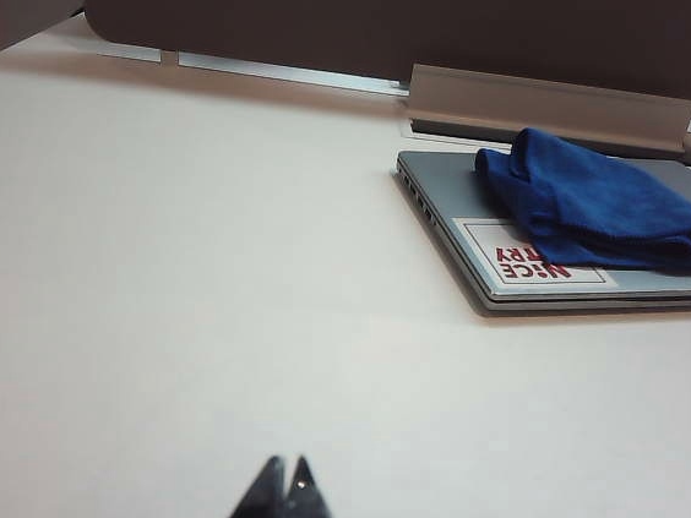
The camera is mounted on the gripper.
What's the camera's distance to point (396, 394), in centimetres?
30.2
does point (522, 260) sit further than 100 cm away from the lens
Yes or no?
no
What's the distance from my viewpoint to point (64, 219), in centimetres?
40.6
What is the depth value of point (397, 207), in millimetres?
490
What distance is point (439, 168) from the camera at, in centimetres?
51.9
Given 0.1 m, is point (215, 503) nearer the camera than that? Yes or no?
no
